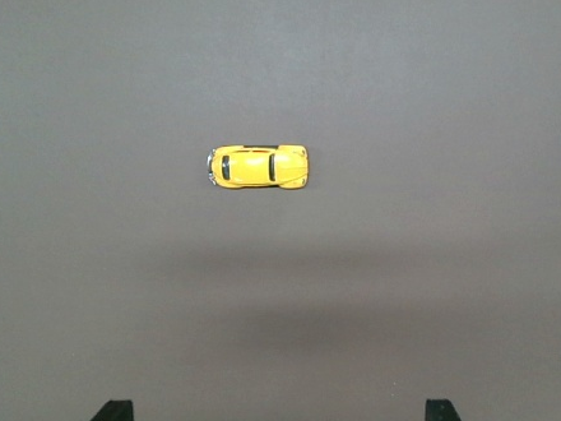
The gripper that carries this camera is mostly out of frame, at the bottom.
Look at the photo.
<question>How much farther forward along the gripper's axis is the yellow beetle car at <239, 166> than the fingertips?</question>
<answer>~15 in</answer>
<question>Which way should the end effector shift to line up with the yellow beetle car at <239, 166>, left or right?</question>
<answer>Left</answer>
<question>Which vertical adjustment, up or down in the camera picture, aims the jaws straight at the yellow beetle car at <239, 166>?</question>
<answer>Up</answer>
